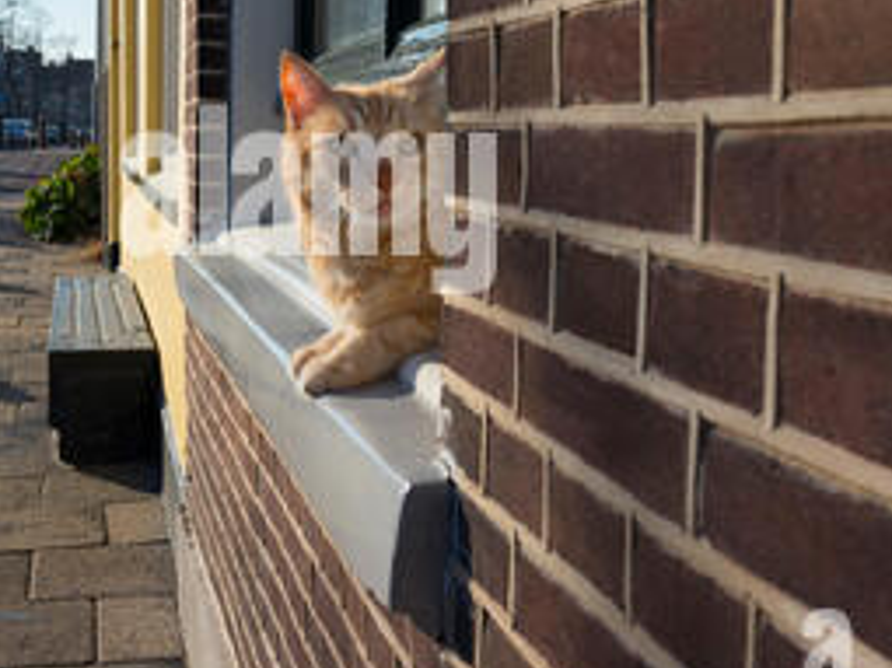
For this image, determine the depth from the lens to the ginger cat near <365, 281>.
127.6 centimetres from the camera.
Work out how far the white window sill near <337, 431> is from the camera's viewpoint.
The camera is 118.2 centimetres from the white window sill near <337, 431>.
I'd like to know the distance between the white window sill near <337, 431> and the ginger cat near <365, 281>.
It's about 14.9 centimetres.
